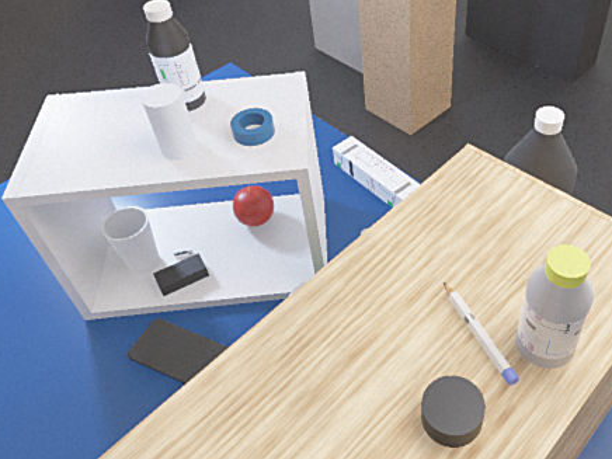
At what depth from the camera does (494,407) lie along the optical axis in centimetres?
48.1

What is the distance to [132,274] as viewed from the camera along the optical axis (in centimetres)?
98.8

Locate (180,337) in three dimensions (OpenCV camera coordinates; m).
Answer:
(-0.174, 0.151, 0.908)

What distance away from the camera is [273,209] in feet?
3.29

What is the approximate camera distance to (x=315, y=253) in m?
0.86

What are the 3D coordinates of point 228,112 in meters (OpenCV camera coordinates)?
(-0.102, -0.154, 0.833)

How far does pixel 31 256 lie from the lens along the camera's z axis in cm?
106.2

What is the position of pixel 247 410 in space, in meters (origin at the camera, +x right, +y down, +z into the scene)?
(-0.045, 0.144, 0.511)

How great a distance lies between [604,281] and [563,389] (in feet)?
0.39

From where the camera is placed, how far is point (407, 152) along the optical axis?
6.738 feet

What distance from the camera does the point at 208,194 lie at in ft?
3.63

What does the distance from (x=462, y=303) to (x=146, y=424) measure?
276mm

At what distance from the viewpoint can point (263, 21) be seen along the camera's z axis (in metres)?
2.72

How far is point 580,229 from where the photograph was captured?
58.5 cm

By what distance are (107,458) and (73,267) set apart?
452 mm
